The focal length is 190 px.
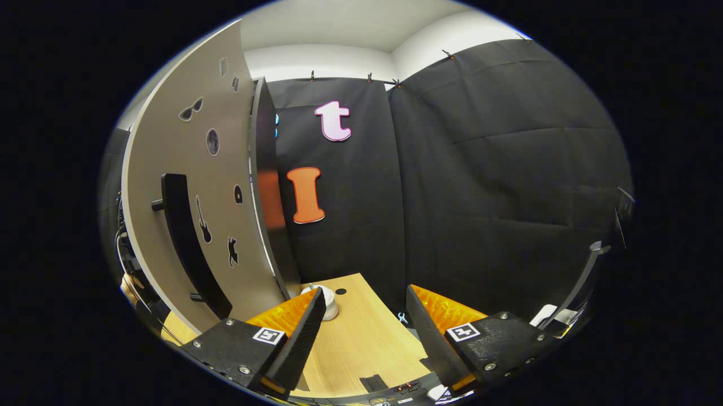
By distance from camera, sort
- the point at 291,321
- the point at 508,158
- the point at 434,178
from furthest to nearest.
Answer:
the point at 434,178 > the point at 508,158 > the point at 291,321

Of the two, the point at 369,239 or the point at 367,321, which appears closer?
the point at 367,321

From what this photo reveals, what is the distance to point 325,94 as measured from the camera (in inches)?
31.16

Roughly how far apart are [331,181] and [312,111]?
16.97 inches

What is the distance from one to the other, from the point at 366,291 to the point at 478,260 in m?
0.499

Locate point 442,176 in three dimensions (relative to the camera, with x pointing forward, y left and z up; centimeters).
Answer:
(71.4, -34.4, 15.1)

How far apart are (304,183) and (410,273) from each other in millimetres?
819

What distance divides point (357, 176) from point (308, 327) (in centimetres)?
84.6

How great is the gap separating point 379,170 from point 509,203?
2.160ft

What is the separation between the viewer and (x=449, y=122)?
61.3 cm

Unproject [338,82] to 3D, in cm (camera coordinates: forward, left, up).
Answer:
(80.7, 14.3, 83.2)

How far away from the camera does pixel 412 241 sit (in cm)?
95.5

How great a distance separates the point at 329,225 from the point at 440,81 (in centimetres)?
95.8

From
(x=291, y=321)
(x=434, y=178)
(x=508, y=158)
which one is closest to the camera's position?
(x=291, y=321)

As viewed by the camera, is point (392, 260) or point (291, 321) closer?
point (291, 321)

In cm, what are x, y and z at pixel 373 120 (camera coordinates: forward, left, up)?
(89.9, -6.2, 54.4)

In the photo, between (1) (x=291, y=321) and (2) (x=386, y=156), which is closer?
(1) (x=291, y=321)

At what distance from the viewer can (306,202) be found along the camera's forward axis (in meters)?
0.808

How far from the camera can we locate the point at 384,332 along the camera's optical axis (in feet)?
1.480

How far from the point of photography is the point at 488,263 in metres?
0.524

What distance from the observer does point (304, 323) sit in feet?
0.276

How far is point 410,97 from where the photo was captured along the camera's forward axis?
783mm

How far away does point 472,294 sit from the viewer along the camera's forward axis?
0.576m
